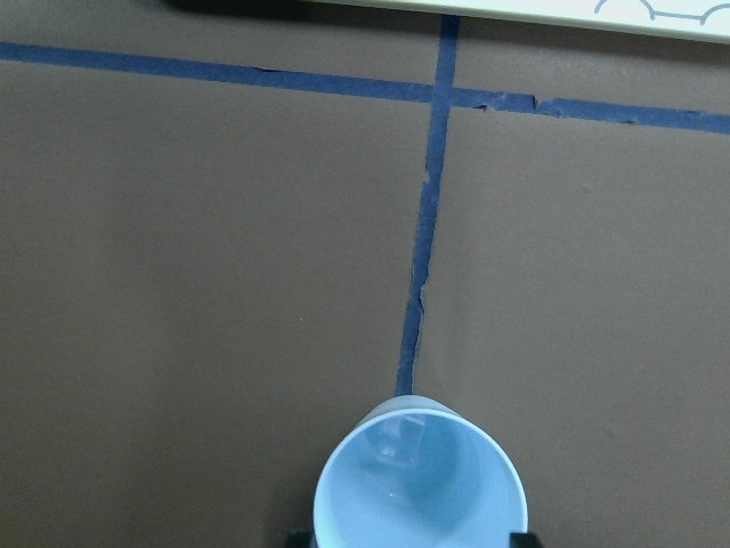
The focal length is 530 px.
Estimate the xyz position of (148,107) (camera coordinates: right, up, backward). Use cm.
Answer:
(-11.8, 8.9, -28.5)

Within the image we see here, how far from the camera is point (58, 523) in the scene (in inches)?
10.96

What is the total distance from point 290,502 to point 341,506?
0.057 metres

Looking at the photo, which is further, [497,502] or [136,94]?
[136,94]

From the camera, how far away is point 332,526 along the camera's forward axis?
0.208 m

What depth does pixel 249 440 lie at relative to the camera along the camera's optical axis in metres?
0.275

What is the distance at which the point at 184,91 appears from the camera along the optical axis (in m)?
0.284

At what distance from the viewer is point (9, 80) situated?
0.290m

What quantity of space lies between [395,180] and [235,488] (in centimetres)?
18.1

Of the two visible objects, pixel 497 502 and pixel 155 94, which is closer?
pixel 497 502

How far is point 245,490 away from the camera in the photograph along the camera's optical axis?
0.274 m

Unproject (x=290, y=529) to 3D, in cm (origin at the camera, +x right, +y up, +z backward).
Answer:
(-3.9, -13.3, -27.2)

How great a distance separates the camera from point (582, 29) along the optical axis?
0.901 ft

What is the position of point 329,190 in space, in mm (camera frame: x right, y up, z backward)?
(-20, 43, -278)

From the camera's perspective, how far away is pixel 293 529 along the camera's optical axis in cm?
27.2

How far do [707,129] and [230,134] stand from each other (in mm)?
248

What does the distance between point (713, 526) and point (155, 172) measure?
0.339 metres

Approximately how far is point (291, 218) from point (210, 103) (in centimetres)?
7.7

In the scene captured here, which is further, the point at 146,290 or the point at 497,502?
the point at 146,290

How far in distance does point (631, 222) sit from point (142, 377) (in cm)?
26.7

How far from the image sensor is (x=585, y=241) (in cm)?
27.1
